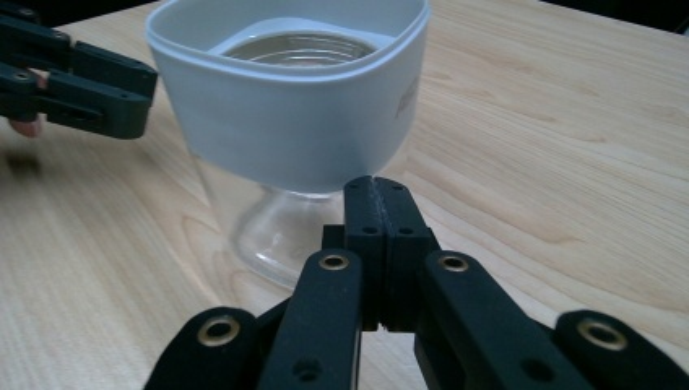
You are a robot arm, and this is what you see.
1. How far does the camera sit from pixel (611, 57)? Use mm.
311 millimeters, roughly.
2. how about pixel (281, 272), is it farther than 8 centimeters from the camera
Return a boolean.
true
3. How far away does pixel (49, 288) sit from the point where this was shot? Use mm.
About 159 millimeters from the camera.
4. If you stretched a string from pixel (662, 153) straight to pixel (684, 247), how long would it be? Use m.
My estimate is 0.078 meters.
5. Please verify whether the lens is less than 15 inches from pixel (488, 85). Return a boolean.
true
